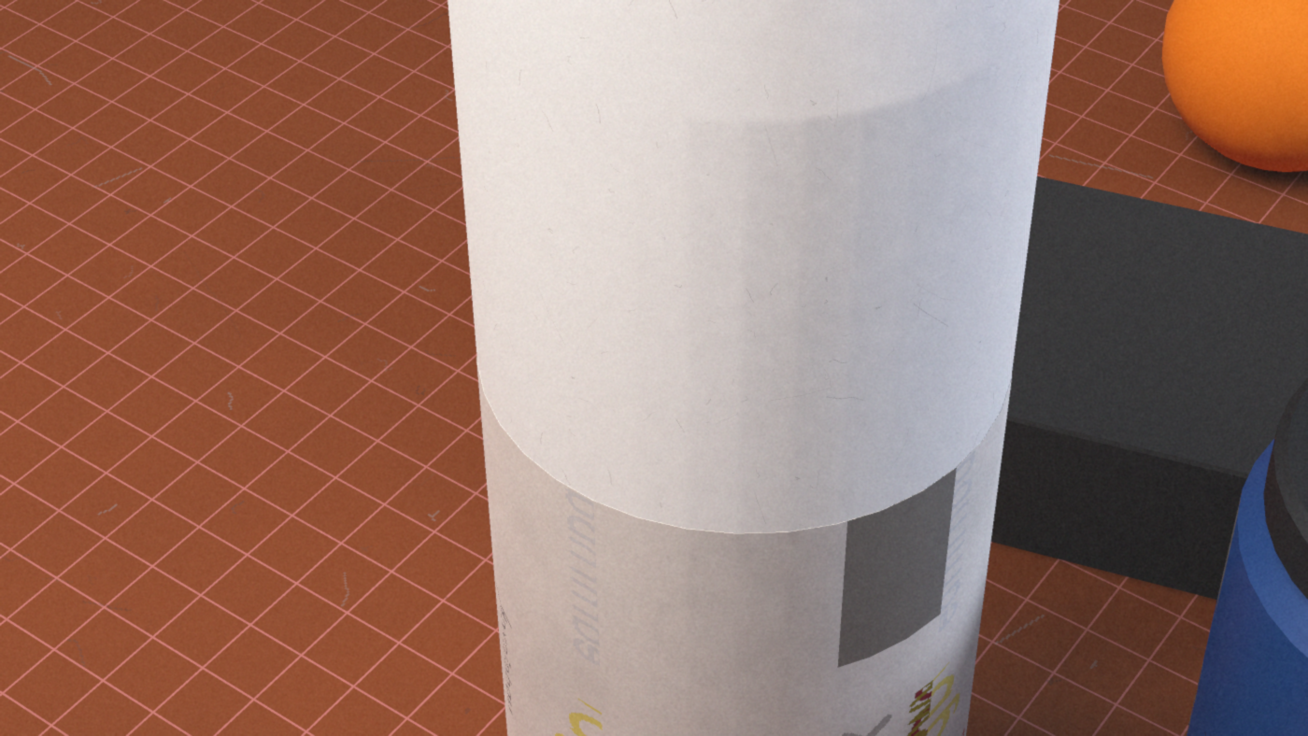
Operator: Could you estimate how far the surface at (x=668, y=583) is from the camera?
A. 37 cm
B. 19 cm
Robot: A
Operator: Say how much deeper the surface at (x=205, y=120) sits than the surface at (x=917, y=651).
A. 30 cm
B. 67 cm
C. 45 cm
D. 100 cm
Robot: A
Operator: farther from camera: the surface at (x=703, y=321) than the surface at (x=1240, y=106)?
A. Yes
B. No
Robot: B
